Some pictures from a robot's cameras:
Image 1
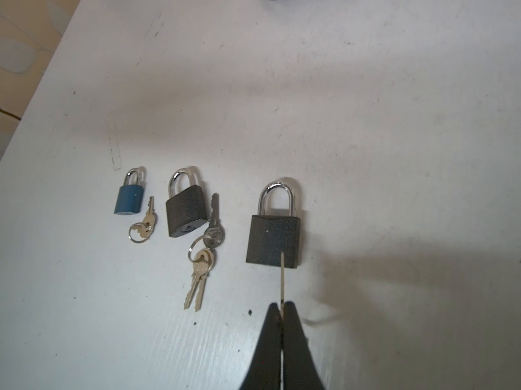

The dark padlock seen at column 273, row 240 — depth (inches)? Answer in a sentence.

The distance between the camera and the dark padlock seen at column 273, row 240 comes out to 5.2 inches.

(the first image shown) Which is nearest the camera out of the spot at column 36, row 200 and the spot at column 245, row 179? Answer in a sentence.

Measured from the camera, the closer of the spot at column 36, row 200 and the spot at column 245, row 179 is the spot at column 245, row 179.

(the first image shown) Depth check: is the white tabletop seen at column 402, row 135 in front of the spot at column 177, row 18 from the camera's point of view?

yes

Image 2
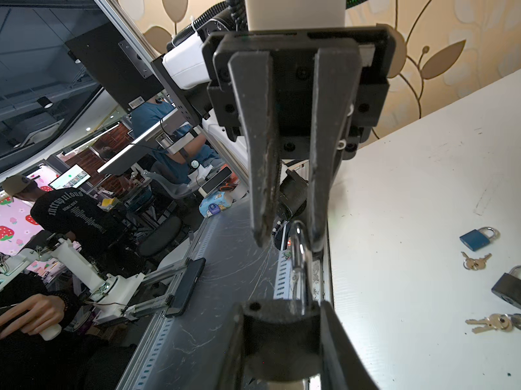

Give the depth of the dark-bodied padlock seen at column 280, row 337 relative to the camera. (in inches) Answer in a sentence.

The scene depth at the dark-bodied padlock seen at column 280, row 337 is 3.4 inches.

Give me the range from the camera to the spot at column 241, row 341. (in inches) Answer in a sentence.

Relative to the camera, the spot at column 241, row 341 sits at a depth of 3.1 inches.

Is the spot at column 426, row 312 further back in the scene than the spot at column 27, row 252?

no

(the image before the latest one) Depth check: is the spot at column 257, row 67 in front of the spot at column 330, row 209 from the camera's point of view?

no

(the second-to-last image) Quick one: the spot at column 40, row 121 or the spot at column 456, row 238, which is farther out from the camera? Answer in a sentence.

Of the two, the spot at column 456, row 238 and the spot at column 40, row 121, the farther is the spot at column 40, row 121.

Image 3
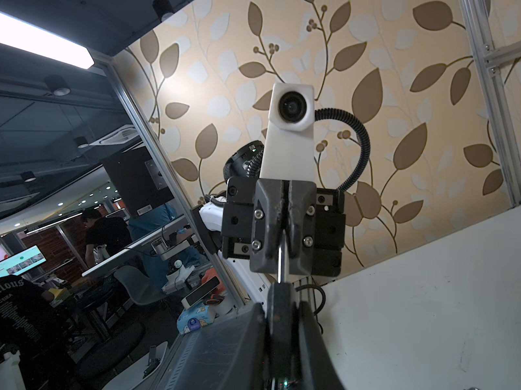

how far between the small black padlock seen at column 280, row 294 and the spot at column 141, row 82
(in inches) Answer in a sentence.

Measured point to point, the small black padlock seen at column 280, row 294 and the spot at column 141, row 82 are 34.1 inches apart.

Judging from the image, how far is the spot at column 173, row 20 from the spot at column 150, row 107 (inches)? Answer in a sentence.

The spot at column 173, row 20 and the spot at column 150, row 107 are 10.2 inches apart.

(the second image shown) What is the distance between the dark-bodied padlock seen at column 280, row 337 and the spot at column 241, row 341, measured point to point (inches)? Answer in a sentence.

Taking depth into account, the dark-bodied padlock seen at column 280, row 337 and the spot at column 241, row 341 are 0.7 inches apart.

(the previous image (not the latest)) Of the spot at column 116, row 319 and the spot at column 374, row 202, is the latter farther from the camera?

no

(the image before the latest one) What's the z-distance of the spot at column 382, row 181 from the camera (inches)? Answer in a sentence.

The camera sees the spot at column 382, row 181 at a depth of 19.4 inches.

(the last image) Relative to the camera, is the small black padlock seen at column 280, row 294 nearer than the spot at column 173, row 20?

yes

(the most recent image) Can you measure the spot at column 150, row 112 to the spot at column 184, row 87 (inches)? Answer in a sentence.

In the real scene, the spot at column 150, row 112 and the spot at column 184, row 87 are separated by 5.7 inches, point to point.

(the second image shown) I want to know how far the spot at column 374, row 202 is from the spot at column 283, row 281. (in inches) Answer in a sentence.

A string stretched from the spot at column 374, row 202 to the spot at column 283, row 281 would measure 10.1 inches.

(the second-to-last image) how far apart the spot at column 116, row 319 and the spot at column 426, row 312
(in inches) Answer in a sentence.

A string stretched from the spot at column 116, row 319 to the spot at column 426, row 312 would measure 36.7 inches.

